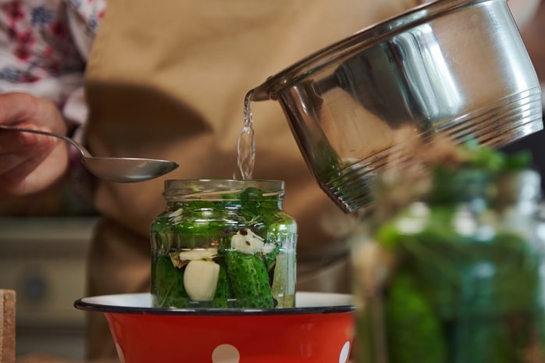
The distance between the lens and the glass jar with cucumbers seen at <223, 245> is 85.9 centimetres.
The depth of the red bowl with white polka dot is 84.5 centimetres.
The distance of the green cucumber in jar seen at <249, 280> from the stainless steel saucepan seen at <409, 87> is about 16.6 centimetres.
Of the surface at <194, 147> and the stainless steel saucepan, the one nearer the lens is the stainless steel saucepan.
